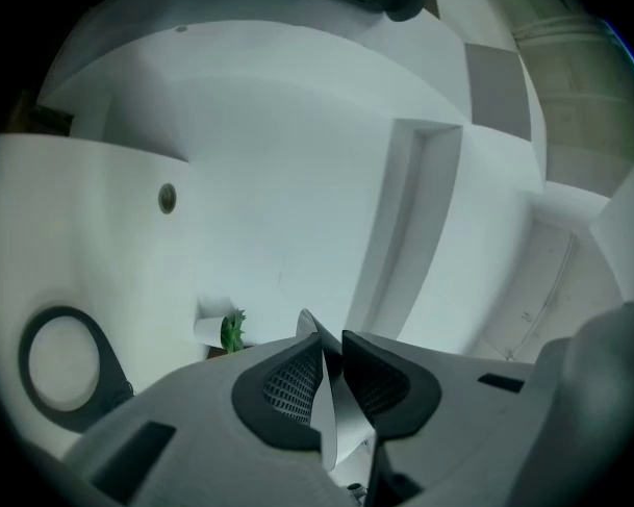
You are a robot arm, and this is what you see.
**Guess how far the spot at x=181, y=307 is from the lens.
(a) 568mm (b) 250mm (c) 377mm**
c

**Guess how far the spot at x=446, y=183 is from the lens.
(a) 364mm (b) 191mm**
a

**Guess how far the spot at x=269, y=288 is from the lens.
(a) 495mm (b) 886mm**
a

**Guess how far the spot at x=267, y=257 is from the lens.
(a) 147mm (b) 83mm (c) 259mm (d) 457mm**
d

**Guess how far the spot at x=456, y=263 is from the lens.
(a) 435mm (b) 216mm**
a

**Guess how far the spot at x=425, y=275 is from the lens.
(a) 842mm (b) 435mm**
b

